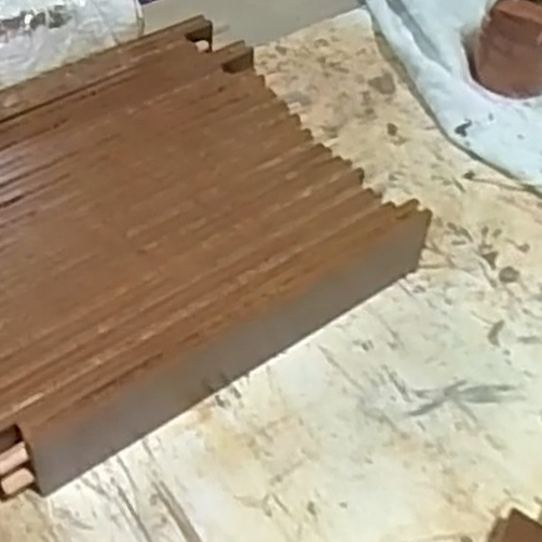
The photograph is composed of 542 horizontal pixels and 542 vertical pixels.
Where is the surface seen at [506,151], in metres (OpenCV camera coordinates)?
(0.157, -0.083, 0.591)

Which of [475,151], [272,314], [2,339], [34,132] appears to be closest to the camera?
[2,339]

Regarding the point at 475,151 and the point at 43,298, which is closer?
the point at 43,298

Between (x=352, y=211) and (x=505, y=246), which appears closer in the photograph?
(x=352, y=211)

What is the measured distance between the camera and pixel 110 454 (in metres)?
0.437

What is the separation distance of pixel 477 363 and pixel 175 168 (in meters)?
0.200

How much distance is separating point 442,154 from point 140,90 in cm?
21.4

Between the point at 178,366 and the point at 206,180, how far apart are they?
0.122m

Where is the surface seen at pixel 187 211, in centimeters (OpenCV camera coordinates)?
(-4.8, -3.4, 47.9)

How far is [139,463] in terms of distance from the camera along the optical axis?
43.5 cm

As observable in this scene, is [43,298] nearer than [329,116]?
Yes

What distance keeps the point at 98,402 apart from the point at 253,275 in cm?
10.6

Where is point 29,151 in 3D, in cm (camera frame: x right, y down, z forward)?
(-15.1, -7.4, 50.3)

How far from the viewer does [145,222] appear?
470 millimetres

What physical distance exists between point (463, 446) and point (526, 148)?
0.748ft

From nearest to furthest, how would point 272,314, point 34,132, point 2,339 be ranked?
1. point 2,339
2. point 272,314
3. point 34,132

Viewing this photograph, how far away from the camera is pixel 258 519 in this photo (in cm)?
42.6

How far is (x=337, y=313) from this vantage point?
49.9 centimetres

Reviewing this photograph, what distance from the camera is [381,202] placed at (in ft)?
1.623

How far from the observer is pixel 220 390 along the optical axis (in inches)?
18.31

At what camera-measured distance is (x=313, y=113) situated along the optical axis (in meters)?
0.626

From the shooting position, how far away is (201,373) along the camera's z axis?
0.447m

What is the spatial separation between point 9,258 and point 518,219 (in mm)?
323
